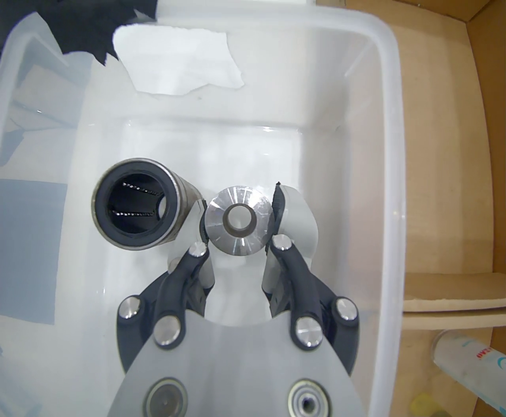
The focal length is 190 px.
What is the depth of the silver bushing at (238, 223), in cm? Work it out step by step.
Actual span ≈ 4.2 cm
Edges: (234, 255), (243, 185)
Span in the image = √((243 − 234)² + (255 − 185)²) = 71 px
Distance from the camera = focal length × actual span / span in the image = 190 × 4.2 / 71 = 11.2 cm
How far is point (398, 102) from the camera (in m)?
0.08
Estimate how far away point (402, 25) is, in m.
0.19
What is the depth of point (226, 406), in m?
0.04
